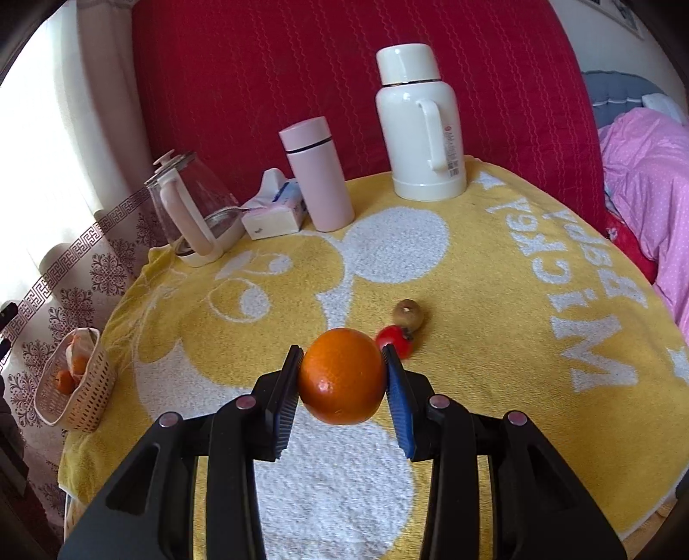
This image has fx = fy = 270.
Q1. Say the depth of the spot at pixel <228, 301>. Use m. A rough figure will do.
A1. 0.31 m.

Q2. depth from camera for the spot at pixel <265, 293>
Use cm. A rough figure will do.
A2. 30 cm.

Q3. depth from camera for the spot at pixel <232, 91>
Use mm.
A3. 653 mm.

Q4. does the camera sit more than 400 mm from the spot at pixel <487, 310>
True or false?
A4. False.

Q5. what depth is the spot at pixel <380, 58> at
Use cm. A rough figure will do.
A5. 28 cm.

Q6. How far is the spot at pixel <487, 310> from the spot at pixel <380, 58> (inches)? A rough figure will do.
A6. 14 in.

